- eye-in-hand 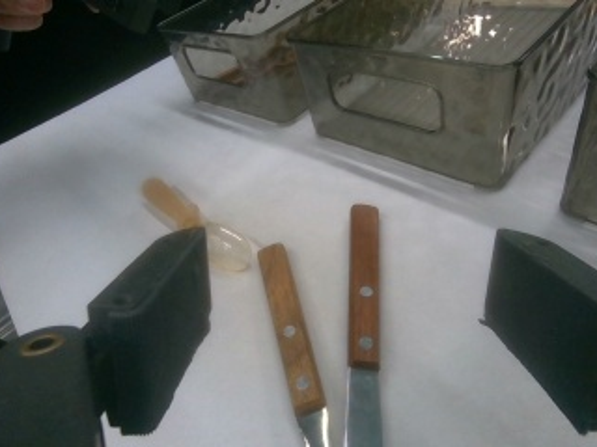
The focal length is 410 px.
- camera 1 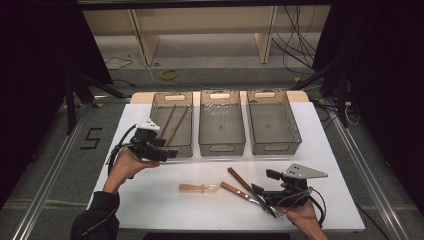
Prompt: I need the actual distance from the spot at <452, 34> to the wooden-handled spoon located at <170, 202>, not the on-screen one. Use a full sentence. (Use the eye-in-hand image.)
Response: The 3D distance between the spot at <452, 34> and the wooden-handled spoon located at <170, 202> comes to 30.3 centimetres.

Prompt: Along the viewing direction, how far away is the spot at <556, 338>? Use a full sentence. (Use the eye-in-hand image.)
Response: The range from the camera to the spot at <556, 338> is 7.7 centimetres.

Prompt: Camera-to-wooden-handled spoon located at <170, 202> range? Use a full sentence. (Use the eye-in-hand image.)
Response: Along the camera's viewing axis, the wooden-handled spoon located at <170, 202> is 29.5 centimetres out.

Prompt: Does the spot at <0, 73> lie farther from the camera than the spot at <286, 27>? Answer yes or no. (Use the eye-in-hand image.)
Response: yes

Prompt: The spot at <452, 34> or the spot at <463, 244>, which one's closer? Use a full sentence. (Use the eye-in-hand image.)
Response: Measured from the camera, the closer of the spot at <463, 244> and the spot at <452, 34> is the spot at <463, 244>.

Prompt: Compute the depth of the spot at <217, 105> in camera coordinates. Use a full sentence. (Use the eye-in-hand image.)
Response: The image puts the spot at <217, 105> at a depth of 40.0 centimetres.

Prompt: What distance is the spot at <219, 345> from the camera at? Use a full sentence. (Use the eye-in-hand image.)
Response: The image puts the spot at <219, 345> at a depth of 20.5 centimetres.

